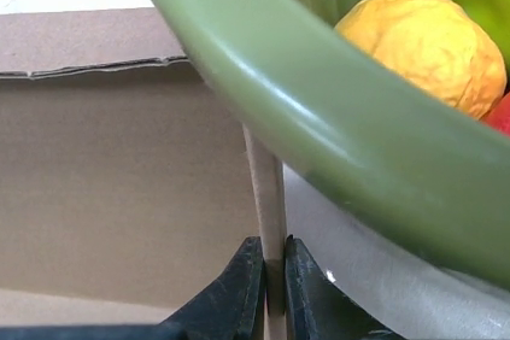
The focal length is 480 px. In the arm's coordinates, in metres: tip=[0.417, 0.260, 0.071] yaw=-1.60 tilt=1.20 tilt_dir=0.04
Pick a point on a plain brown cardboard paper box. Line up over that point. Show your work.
Plain brown cardboard paper box: at (68, 181)
Going straight down, the gripper lands at: (275, 248)
Gap right in the image ≈ -0.073 m
Gap up in the image ≈ 0.025 m
Image right, in the arm's axes = (cos(yaw), sin(yaw)) = (cos(-1.60), sin(-1.60)) = (-0.029, -1.000)
Image up, in the arm's axes = (-sin(yaw), cos(yaw)) = (1.000, -0.029)
Move = gap right × image right + gap up × image up = -0.073 × (-0.029, -1.000) + 0.025 × (1.000, -0.029) = (0.027, 0.072) m
Goal = tip + move = (0.417, 0.260) + (0.027, 0.072) = (0.444, 0.332) m
Length of the move = √(0.027² + 0.072²) = 0.077 m
Lined up to begin with (within 0.02 m)? 0.077 ≥ 0.02, so no
